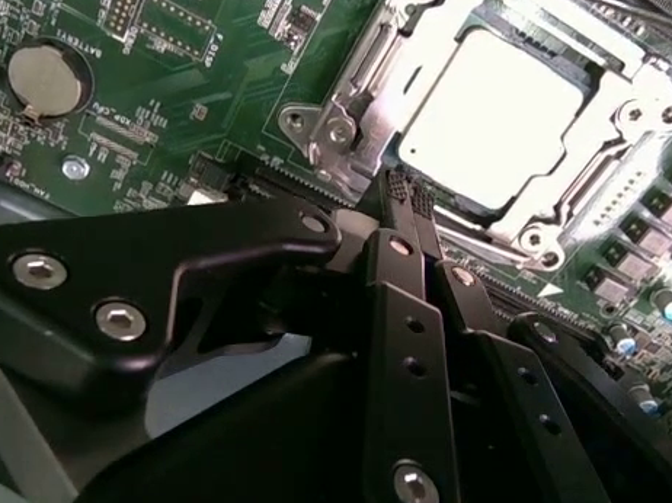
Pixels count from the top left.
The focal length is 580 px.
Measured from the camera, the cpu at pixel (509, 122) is 6.3 inches away.
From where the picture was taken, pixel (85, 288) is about 2.9 inches away.
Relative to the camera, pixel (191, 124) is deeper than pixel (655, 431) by 2.8 inches.
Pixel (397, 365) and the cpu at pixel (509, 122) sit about 4.0 inches from each other.
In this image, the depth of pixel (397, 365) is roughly 3.2 inches.
